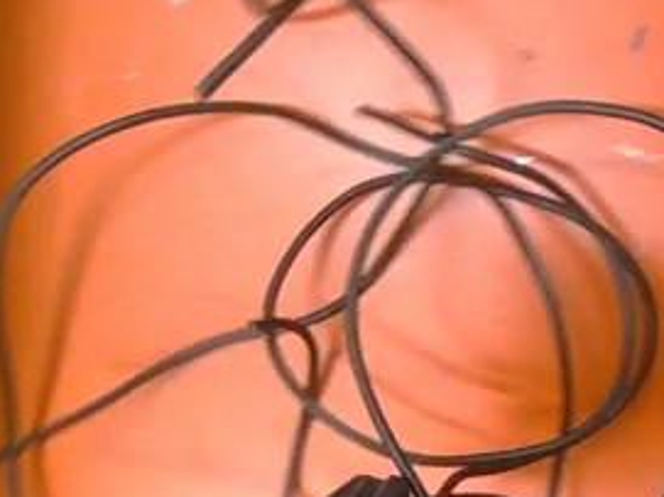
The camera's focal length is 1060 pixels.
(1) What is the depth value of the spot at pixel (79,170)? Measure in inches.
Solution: Somewhere near 8 inches.
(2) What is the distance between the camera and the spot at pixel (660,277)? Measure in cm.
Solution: Estimated at 17 centimeters.
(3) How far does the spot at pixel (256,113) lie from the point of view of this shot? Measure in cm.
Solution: It's 19 centimeters away.
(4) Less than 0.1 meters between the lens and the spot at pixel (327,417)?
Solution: Nope
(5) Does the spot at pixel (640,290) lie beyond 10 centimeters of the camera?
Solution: Yep
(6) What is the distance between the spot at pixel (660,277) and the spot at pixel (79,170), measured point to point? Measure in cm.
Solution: It's about 10 centimeters.
